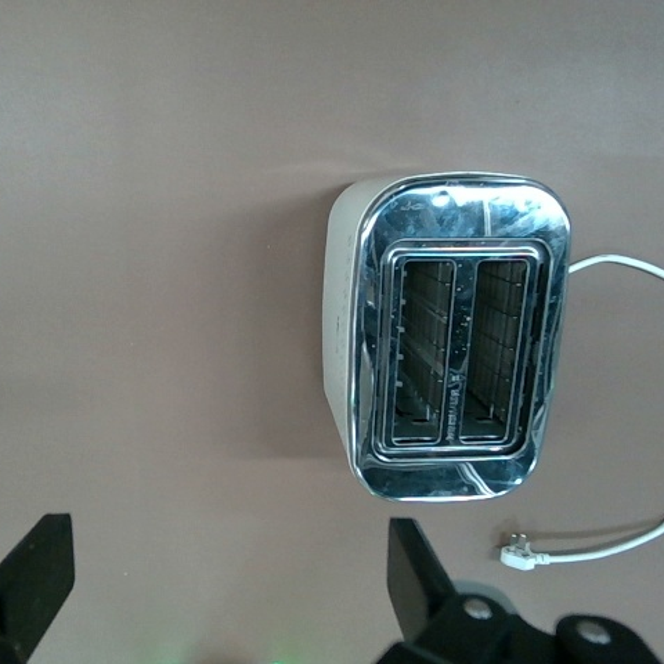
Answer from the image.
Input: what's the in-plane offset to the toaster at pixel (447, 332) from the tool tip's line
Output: 13.9 cm to the right and 3.5 cm up
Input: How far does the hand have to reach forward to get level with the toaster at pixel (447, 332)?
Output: Approx. 22.3 cm
